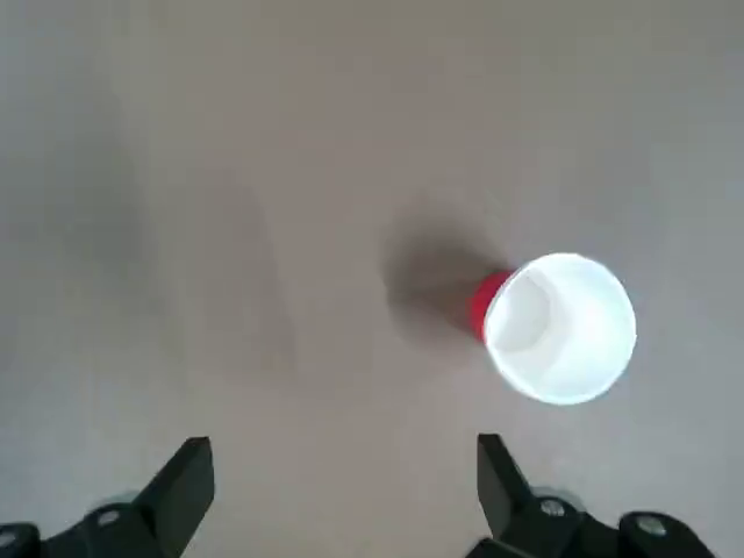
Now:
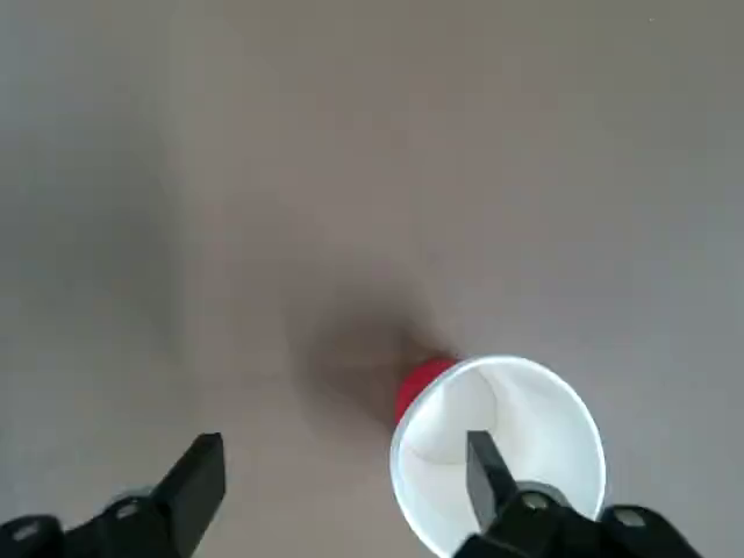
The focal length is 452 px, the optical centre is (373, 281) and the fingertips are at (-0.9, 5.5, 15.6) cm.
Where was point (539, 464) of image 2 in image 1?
[583, 343]
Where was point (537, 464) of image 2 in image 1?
[581, 343]
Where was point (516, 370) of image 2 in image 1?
[560, 267]
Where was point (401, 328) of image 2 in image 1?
[463, 248]
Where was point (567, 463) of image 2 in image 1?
[605, 334]
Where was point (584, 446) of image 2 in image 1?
[619, 317]
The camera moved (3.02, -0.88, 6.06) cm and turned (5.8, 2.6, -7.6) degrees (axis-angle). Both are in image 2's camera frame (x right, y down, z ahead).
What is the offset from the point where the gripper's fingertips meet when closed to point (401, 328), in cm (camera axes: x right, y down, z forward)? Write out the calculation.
In image 1: (463, 248)
Lens distortion: small
Without the rotation = (463, 248) rotated by (-5.8, -2.6, 7.6) degrees = (442, 305)
Shift in x = 442 - 401 = 41 px
Pixels from centre = 442 - 373 = 69 px
Depth = (focal length × move right - pixels from centre × move ahead) / shift = (452 × 3.02 - 69 × 6.06) / 41 = (1365.04 - 418.14) / 41 = 946.9 / 41 = 23.1 cm
Right of the camera = (x - centre x) × depth / focal length = (401 - 373) × 23.1 / 452 = 1.4 cm
Down from the camera = (y - centre y) × depth / focal length = (328 - 281) × 23.1 / 452 = 2.4 cm
Offset = (right, down, depth) - fingertips = (1.4, 2.4, 23.1) - (-0.9, 5.5, 15.6) = (2.3, -3.1, 7.5) cm
If I closed now, would that point be between the fingertips? no
